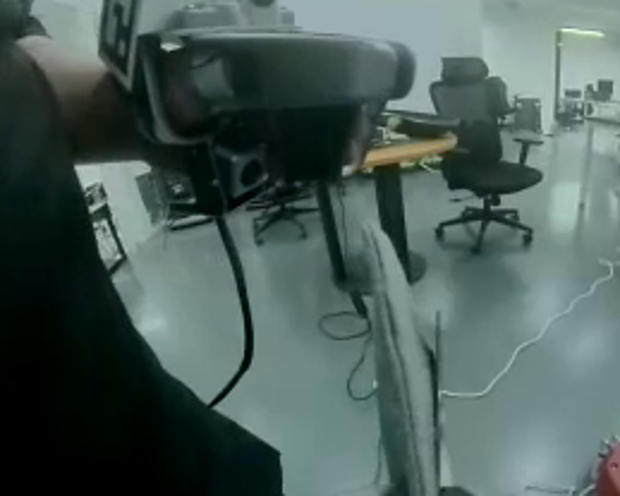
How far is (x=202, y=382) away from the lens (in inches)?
61.73

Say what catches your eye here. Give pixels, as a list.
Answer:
- dust bag (403, 408)

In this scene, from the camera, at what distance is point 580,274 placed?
1526 mm

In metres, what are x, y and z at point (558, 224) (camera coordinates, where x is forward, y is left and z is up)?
(2.105, -1.699, 0.222)

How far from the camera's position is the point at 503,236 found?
2.111 m

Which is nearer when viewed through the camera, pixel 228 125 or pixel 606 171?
pixel 228 125

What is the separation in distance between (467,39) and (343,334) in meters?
3.912

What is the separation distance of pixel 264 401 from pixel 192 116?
1330 millimetres

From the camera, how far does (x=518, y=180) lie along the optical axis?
1.850 metres

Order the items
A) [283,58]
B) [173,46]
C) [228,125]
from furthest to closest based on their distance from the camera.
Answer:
1. [228,125]
2. [173,46]
3. [283,58]

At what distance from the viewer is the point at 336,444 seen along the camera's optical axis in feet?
3.541

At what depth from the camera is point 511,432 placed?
892mm

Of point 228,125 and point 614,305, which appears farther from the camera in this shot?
point 614,305

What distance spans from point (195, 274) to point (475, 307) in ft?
6.411

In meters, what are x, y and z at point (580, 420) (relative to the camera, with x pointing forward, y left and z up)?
(0.827, -0.830, -0.545)

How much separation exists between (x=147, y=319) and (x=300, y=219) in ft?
4.809

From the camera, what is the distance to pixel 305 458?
1063 millimetres

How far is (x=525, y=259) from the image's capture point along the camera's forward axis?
1.784 meters
